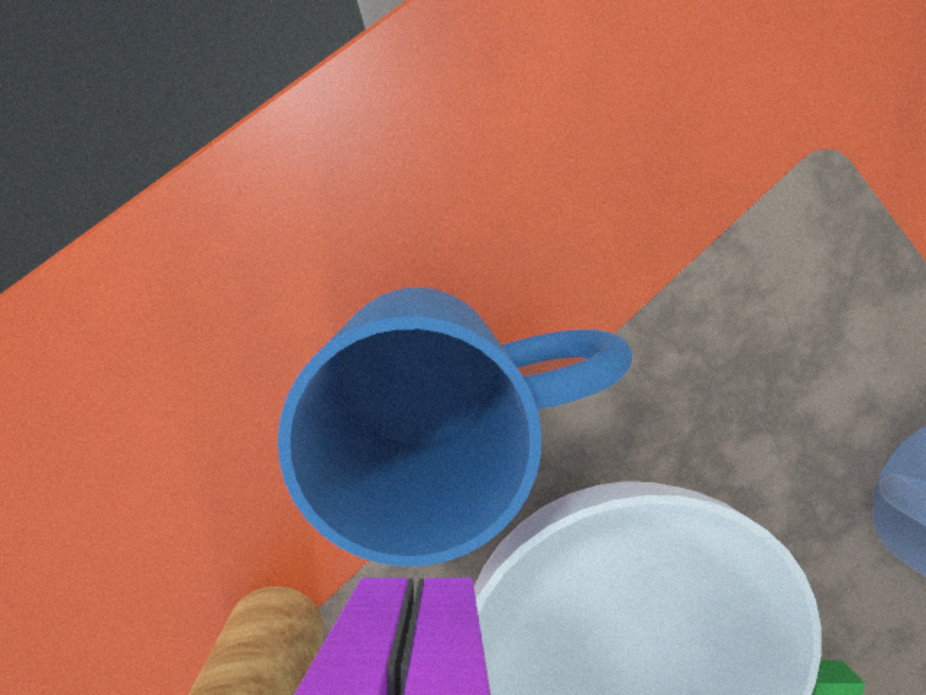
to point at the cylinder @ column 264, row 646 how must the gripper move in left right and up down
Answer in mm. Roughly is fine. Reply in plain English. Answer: 64 mm to the left and 59 mm down to line up with the cylinder @ column 264, row 646.
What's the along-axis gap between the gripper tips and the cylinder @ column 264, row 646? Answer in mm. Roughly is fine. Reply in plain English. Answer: 91 mm forward.
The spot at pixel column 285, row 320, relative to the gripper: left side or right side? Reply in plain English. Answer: Easy: left.
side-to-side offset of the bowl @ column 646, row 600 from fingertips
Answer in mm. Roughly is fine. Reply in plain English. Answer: Roughly 89 mm to the right.
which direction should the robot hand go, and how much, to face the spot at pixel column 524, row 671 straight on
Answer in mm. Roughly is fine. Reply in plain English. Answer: 35 mm to the right and 87 mm down.
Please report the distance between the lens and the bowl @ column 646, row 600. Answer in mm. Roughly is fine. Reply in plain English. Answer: The bowl @ column 646, row 600 sits about 245 mm away.
